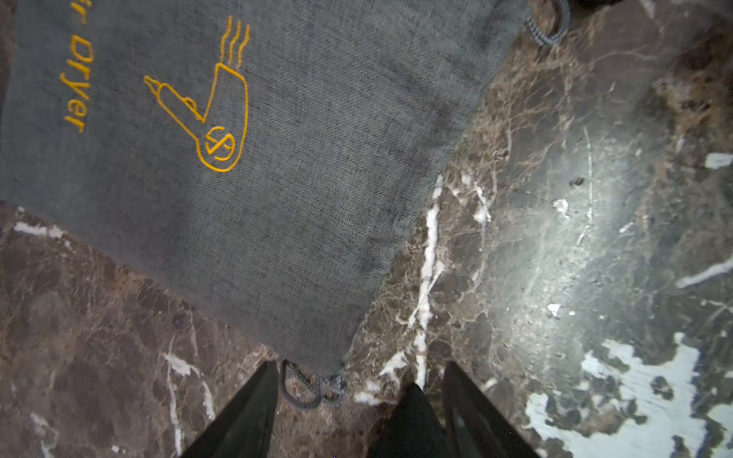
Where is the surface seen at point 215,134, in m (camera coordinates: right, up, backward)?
(-0.078, 0.048, -0.140)

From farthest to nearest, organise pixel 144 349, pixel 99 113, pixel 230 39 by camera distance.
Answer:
pixel 144 349
pixel 99 113
pixel 230 39

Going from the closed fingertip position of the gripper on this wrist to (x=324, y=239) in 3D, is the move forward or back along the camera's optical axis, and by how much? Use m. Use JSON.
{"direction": "forward", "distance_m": 0.041}

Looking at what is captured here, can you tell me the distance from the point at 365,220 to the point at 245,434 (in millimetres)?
91

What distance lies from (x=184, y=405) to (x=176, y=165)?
156 mm

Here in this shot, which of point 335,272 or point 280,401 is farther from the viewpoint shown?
point 280,401

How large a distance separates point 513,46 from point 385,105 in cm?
6.8

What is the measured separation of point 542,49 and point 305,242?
0.478ft

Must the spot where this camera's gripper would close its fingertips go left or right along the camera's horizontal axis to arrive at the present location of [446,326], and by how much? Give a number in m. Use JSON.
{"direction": "right", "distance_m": 0.051}

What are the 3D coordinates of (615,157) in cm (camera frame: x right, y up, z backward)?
(12.6, 3.2, -12.5)

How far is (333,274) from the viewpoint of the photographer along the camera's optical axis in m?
0.135

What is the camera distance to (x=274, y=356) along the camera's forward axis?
166 millimetres

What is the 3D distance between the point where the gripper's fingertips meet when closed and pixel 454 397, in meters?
0.034

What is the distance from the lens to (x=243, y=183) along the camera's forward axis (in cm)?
14.1

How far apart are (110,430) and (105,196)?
0.171 metres

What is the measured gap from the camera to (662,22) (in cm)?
11.5

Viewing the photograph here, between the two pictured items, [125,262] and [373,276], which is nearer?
[373,276]

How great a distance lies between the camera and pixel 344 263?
134mm

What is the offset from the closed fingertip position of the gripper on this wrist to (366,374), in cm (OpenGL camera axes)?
(0.5, -3.5, -6.4)

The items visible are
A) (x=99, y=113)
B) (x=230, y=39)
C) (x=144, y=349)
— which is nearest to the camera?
(x=230, y=39)

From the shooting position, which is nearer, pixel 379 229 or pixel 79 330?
pixel 379 229

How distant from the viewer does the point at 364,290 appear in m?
0.131

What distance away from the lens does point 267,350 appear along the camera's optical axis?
166 millimetres

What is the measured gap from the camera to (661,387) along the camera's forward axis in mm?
138

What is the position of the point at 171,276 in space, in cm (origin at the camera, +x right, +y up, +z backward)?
(-10.9, -2.7, -15.0)

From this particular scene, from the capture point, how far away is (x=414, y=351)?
0.153m

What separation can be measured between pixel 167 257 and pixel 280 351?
0.275 ft
